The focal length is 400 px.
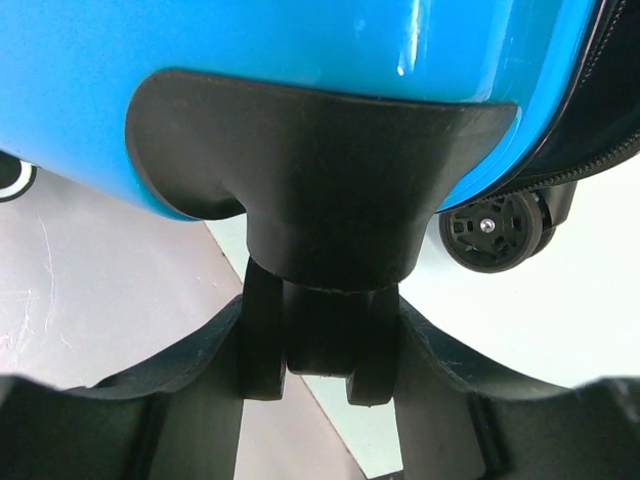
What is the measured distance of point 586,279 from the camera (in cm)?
23.8

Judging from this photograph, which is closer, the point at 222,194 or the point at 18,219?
the point at 222,194

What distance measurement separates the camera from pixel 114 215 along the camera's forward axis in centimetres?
42.0

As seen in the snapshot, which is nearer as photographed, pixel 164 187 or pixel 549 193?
pixel 164 187

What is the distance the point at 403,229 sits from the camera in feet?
0.270

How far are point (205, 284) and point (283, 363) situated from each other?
1.182 feet

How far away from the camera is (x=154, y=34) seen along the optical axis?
6.8cm

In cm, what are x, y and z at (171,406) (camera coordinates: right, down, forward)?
(-2.2, 2.5, 5.9)

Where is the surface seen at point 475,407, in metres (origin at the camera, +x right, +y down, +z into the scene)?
(0.020, 0.022, 0.052)

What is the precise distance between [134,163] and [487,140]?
7.3 cm

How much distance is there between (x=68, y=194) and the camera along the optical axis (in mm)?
395

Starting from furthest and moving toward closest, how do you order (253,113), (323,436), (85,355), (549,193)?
1. (323,436)
2. (85,355)
3. (549,193)
4. (253,113)

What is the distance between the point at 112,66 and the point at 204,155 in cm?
2.3

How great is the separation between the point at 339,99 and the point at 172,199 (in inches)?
2.02

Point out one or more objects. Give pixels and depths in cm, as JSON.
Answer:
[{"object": "black caster", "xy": [323, 229], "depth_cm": 8.0}]

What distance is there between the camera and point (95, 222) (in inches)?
15.78

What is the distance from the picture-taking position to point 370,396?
0.369 feet

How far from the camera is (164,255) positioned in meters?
0.435
